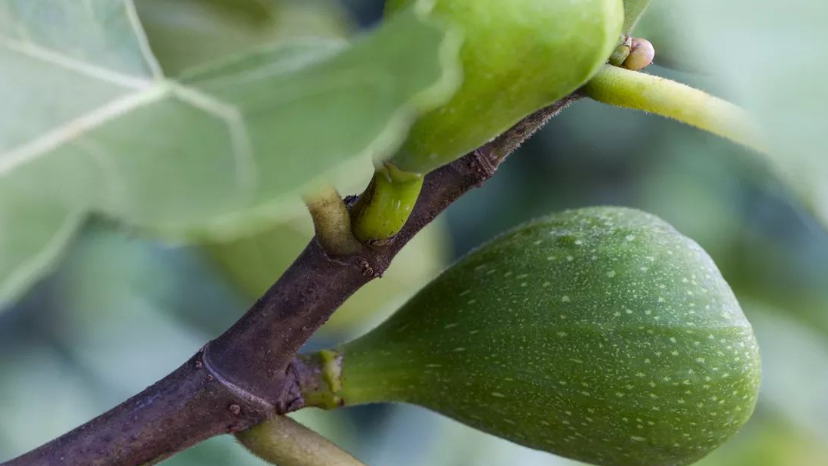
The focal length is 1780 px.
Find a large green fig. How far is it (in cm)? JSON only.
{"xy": [567, 344], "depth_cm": 22.7}
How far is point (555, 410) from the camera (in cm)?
22.9
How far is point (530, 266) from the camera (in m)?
0.232
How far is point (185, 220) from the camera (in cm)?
16.6
